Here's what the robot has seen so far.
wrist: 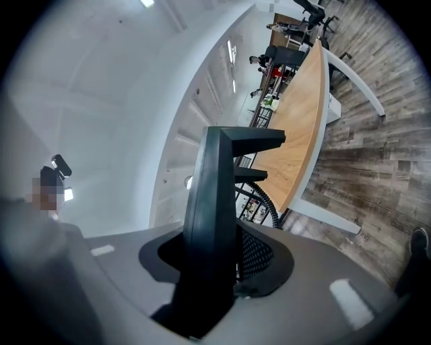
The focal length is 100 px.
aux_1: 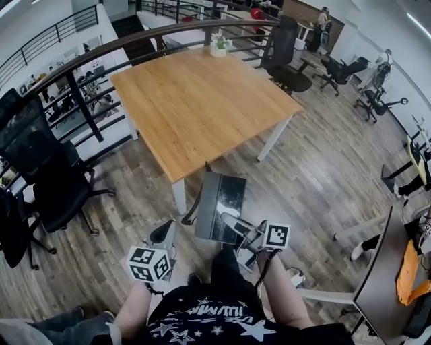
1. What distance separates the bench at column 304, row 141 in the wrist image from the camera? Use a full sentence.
The z-distance from the camera to the bench at column 304, row 141 in the wrist image is 0.31 metres.
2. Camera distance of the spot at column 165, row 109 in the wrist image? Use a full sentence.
From where the picture was taken, the spot at column 165, row 109 in the wrist image is about 1.49 metres away.
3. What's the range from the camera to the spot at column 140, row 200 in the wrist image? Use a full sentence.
The spot at column 140, row 200 in the wrist image lies at roughly 1.78 metres from the camera.
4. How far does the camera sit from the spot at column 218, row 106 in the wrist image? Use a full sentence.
The depth at the spot at column 218, row 106 in the wrist image is 5.84 metres.
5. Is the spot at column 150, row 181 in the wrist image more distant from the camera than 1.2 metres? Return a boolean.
true
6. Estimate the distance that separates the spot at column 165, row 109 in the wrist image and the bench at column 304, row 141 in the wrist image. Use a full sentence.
The actual distance between the spot at column 165, row 109 in the wrist image and the bench at column 304, row 141 in the wrist image is close to 1.94 metres.
